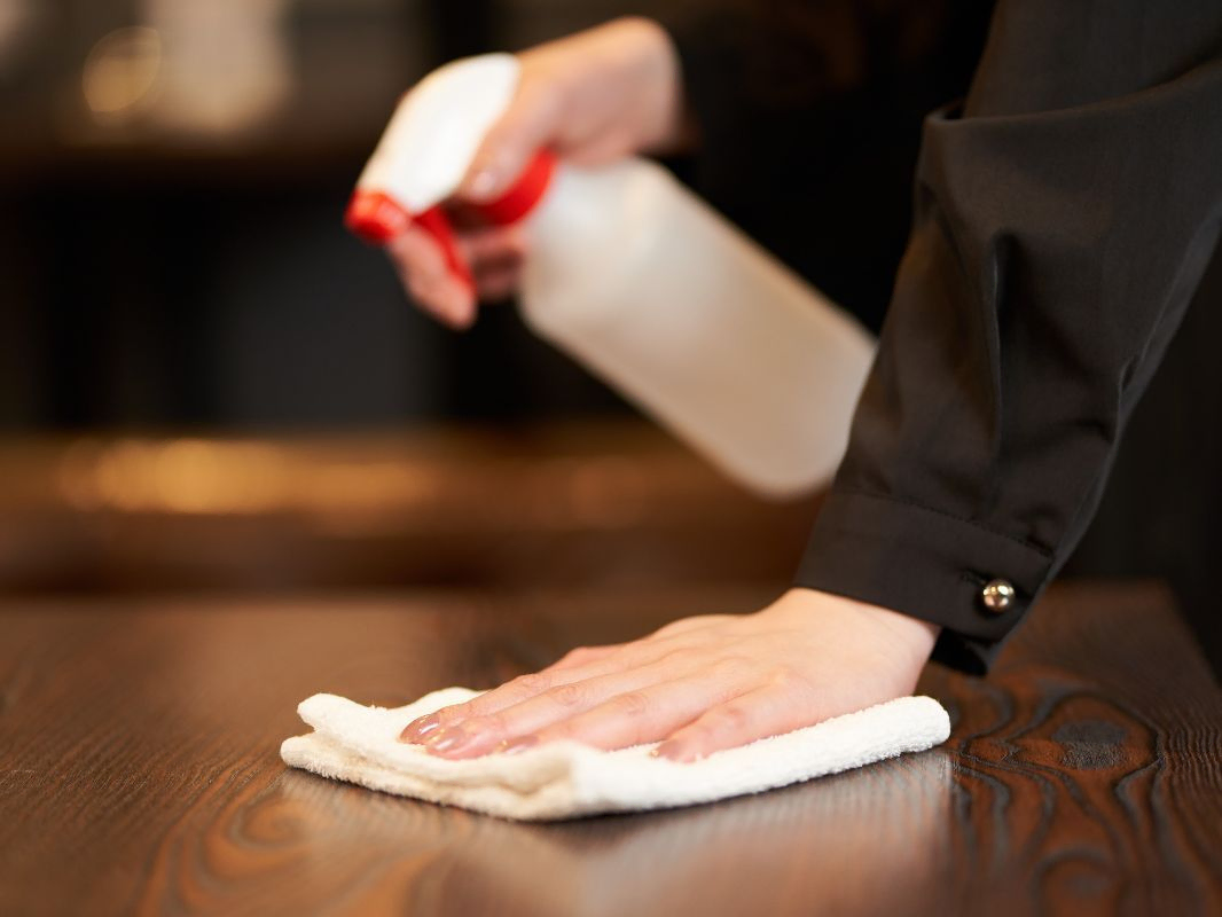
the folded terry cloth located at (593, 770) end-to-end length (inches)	7.2
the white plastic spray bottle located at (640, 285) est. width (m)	0.083
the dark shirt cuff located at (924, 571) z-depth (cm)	69.0
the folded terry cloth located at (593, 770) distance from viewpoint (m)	0.582
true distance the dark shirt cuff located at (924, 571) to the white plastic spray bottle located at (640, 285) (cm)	26.4
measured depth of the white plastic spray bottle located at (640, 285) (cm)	91.7
